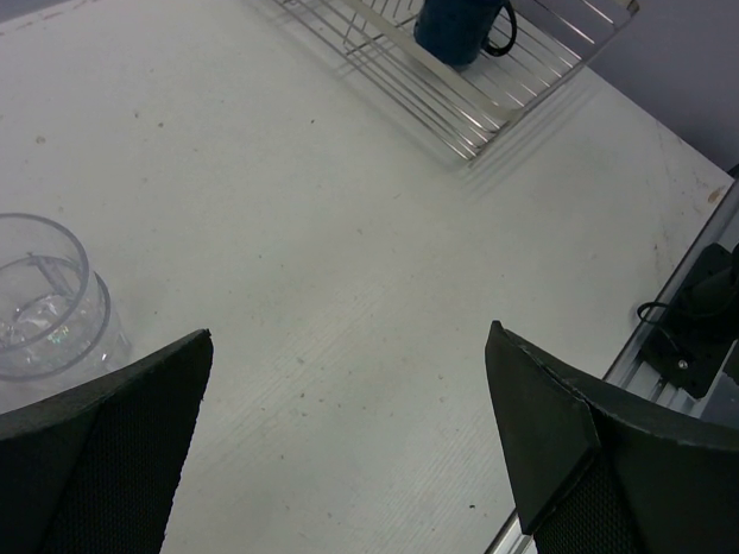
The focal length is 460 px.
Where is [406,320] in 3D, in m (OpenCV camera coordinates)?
(0.035, 0.041, 0.432)

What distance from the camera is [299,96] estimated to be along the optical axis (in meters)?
0.527

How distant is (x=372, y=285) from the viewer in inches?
17.33

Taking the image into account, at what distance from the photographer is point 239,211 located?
0.447 metres

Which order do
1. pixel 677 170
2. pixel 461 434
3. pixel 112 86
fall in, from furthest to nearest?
pixel 677 170 → pixel 112 86 → pixel 461 434

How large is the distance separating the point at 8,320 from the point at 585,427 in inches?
14.97

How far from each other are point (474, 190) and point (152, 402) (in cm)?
45.9

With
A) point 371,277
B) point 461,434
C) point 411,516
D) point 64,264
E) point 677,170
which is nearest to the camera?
point 64,264

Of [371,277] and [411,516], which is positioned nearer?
[411,516]

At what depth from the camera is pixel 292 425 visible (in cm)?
37.2

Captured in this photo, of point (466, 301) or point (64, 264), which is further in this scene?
point (466, 301)

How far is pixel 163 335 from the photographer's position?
38.1 cm

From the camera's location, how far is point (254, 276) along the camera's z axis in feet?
1.382

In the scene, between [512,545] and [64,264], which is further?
[512,545]

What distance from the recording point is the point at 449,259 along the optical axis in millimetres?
471

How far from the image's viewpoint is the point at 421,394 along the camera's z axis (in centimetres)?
40.4

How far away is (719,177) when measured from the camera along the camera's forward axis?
0.619 metres

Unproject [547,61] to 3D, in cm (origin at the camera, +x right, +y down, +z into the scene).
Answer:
(24.9, -30.2, 64.6)

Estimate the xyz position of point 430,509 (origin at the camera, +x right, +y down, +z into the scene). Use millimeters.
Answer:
(49, 186, 365)

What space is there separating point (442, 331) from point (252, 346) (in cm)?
17.3

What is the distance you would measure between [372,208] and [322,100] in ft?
0.498

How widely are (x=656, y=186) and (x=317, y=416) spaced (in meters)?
0.512

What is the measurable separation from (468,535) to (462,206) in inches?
12.47
